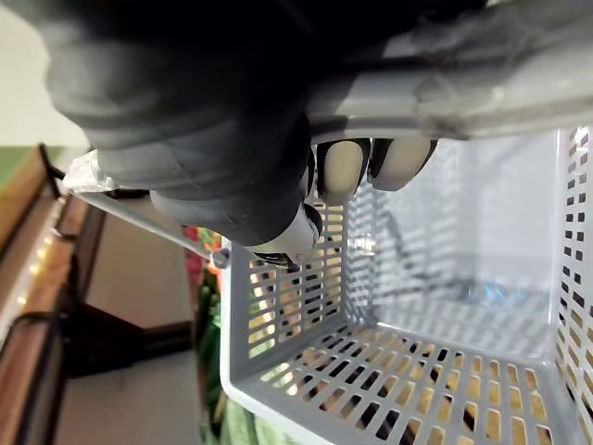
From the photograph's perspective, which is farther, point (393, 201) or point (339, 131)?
point (393, 201)

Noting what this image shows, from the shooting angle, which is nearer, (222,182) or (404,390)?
(222,182)

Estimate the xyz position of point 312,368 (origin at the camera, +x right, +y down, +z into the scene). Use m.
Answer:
(0.025, 0.143, 0.293)

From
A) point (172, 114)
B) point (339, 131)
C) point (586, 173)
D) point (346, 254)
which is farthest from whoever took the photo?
point (346, 254)

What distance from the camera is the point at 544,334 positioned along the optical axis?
10.21 inches

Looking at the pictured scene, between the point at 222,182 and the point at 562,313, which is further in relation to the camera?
the point at 562,313

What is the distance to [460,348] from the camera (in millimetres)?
295

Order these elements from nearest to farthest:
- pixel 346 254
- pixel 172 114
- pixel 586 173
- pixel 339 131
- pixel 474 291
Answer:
pixel 172 114 → pixel 339 131 → pixel 586 173 → pixel 474 291 → pixel 346 254

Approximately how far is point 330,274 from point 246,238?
1.070 ft

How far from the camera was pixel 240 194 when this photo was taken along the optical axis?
0.226 feet

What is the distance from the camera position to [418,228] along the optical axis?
327 millimetres

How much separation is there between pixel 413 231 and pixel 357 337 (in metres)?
0.145

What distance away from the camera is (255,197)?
2.78 inches

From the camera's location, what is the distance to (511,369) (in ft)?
0.831

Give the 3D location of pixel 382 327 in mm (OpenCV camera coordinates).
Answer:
(119, 121, 354)

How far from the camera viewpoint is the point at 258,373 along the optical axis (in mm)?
293

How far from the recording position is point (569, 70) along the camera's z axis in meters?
0.048

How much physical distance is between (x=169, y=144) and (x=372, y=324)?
36.8 centimetres

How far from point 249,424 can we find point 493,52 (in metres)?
0.624

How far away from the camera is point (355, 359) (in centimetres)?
29.5

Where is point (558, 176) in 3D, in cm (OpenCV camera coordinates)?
(24.0, -4.9, 24.6)

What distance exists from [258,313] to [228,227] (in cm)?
23.1

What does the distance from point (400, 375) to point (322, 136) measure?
263 mm
